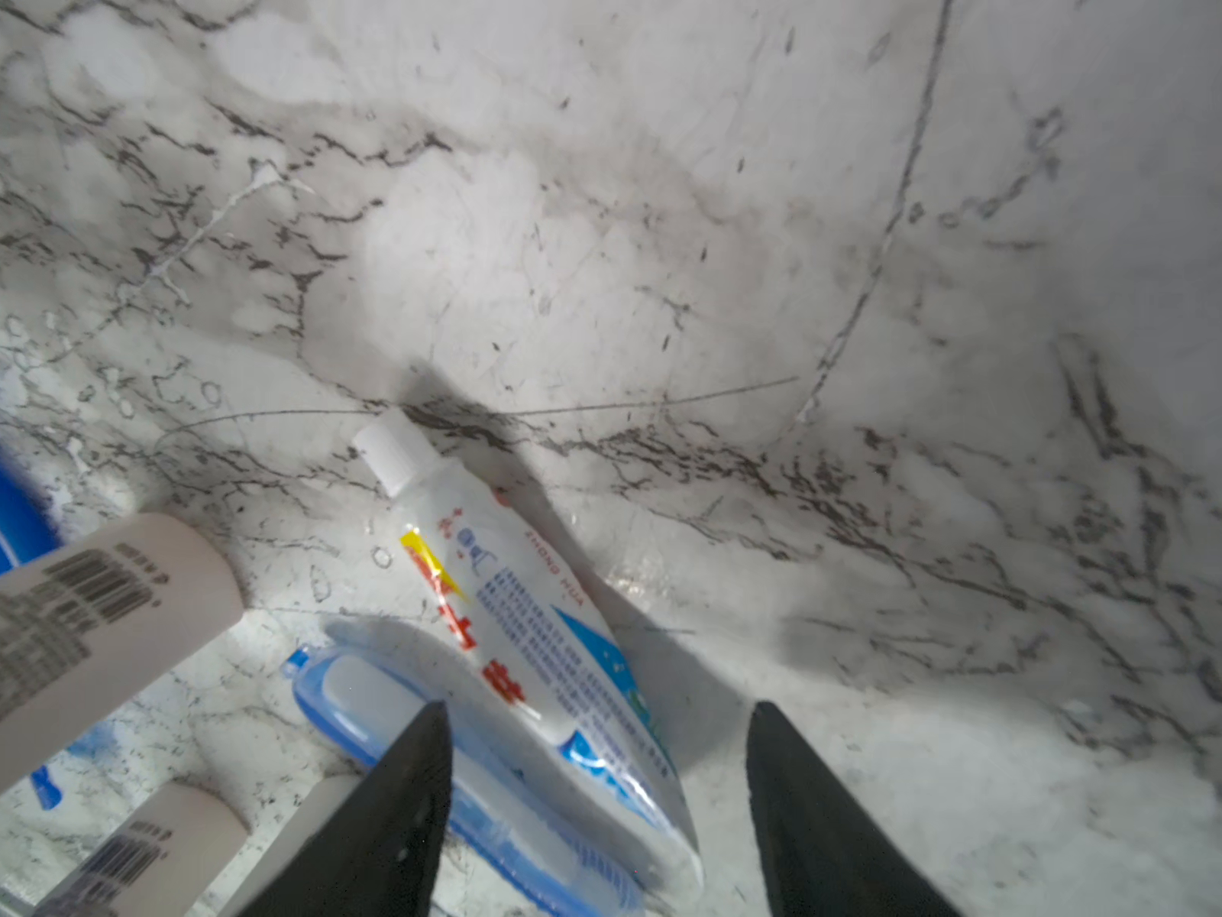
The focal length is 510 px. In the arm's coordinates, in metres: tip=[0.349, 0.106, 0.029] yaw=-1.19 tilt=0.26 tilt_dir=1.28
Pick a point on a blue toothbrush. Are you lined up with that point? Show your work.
Blue toothbrush: pixel (363, 697)
Going straight down, the gripper lands at: (611, 714)
Gap right in the picture ~ -0.063 m
Gap up in the picture ~ -0.016 m (as if seen from straight overhead; perspective puts the point's pixel above the landing spot)
Picture right, in the arm's axes = (cos(yaw), sin(yaw)) = (cos(-1.19), sin(-1.19)) = (0.372, -0.928)
Picture up, in the arm's axes = (-sin(yaw), cos(yaw)) = (0.928, 0.372)
Move = gap right * picture right + gap up * picture up = -0.063 * (0.372, -0.928) + (-0.016) * (0.928, 0.372) = (-0.038, 0.053) m
Goal = tip + move = (0.349, 0.106) + (-0.038, 0.053) = (0.311, 0.159) m
Distance to move = sqrt((-0.038)**2 + 0.053**2) = 0.065 m
Lined up (within 0.02 m)? 0.065 >= 0.02, so no
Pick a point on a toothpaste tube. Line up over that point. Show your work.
Toothpaste tube: pixel (515, 628)
Going straight down, the gripper lands at: (611, 714)
Gap right in the picture ~ -0.019 m
Gap up in the picture ~ 0.015 m
Picture right, in the arm's axes = (cos(yaw), sin(yaw)) = (cos(-1.19), sin(-1.19)) = (0.372, -0.928)
Picture up, in the arm's axes = (-sin(yaw), cos(yaw)) = (0.928, 0.372)
Move = gap right * picture right + gap up * picture up = -0.019 * (0.372, -0.928) + 0.015 * (0.928, 0.372) = (0.007, 0.023) m
Goal = tip + move = (0.349, 0.106) + (0.007, 0.023) = (0.356, 0.129) m
Distance to move = sqrt(0.007**2 + 0.023**2) = 0.024 m
Lined up before moving (within 0.02 m)? 0.024 >= 0.02, so no
